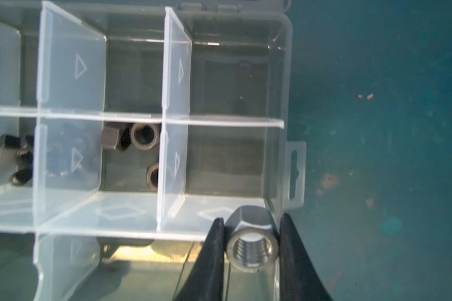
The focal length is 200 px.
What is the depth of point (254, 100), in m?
0.172
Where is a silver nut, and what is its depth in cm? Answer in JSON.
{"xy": [251, 230], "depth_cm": 7.8}
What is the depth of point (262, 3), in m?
0.170
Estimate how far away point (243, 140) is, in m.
0.172
